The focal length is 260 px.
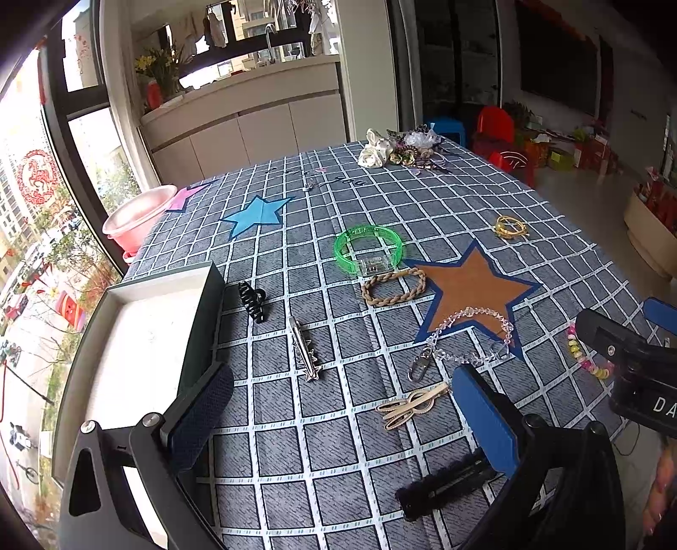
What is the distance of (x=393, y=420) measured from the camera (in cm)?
16.8

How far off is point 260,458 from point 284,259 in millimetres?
220

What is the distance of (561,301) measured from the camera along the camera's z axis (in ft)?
0.69

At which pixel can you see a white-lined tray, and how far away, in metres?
(140, 339), 0.241 metres

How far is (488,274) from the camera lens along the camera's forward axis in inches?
9.98

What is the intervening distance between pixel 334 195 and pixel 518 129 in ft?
7.91

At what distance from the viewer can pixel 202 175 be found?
126.6 cm

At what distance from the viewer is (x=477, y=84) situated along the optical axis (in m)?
1.37

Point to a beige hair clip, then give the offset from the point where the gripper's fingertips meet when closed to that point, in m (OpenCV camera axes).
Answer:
(408, 408), offset (0.050, 0.053, 0.042)

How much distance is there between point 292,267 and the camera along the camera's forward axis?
0.970 ft

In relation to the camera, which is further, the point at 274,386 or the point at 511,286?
the point at 511,286

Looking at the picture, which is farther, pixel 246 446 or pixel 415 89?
pixel 415 89

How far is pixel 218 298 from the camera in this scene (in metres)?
0.27

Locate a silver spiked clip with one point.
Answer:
(305, 349)

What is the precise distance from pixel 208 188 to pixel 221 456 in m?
0.58

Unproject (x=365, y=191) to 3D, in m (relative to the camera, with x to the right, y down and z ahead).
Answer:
(0.039, -0.159, 0.405)

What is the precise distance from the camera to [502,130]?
1.30 metres

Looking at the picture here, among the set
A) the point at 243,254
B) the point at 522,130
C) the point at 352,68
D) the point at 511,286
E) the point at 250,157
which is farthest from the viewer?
the point at 522,130

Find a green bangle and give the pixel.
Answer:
(367, 250)

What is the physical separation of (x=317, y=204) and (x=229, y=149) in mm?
1206

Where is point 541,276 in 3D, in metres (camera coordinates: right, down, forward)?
(0.233, -0.015, 0.240)

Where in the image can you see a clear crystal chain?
(466, 339)

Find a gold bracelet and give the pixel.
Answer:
(511, 226)
